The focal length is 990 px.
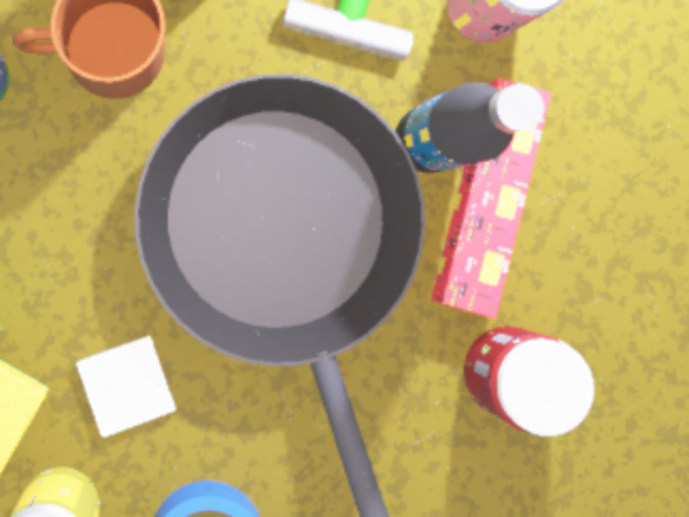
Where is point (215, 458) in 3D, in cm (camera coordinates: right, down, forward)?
(-11.0, 16.8, 86.0)

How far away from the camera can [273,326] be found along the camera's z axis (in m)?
0.86

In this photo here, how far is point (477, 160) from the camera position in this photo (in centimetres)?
74.4

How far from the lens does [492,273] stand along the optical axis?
2.808 feet

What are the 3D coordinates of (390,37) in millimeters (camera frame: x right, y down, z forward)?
(40, -190, 848)

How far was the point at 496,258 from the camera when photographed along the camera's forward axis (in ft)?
2.81

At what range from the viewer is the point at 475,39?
2.879ft

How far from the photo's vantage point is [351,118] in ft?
2.77

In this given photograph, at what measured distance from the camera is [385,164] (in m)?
0.85

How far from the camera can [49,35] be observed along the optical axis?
73.7 centimetres

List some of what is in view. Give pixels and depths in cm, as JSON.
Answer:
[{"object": "mug", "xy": [105, 35], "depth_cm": 82.8}]
